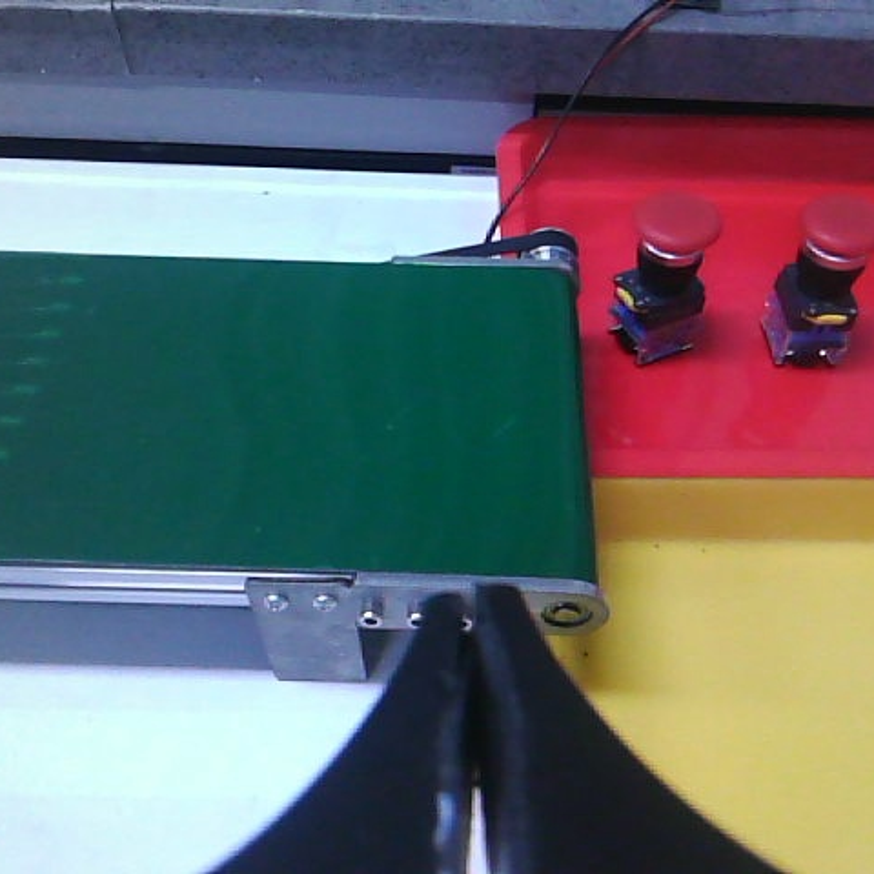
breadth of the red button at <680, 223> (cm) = 3.5
